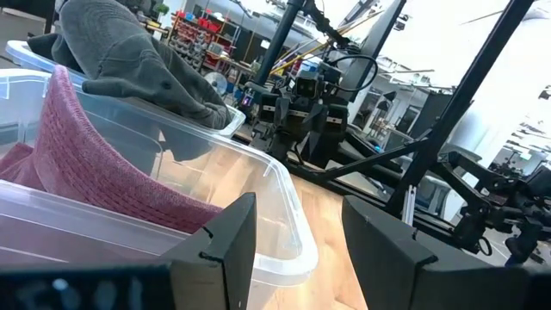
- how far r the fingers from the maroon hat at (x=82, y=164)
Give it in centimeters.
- 11.8 cm
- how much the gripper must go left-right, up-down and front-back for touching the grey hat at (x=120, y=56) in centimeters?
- 17.6 cm to the left / 5.7 cm up / 21.2 cm forward
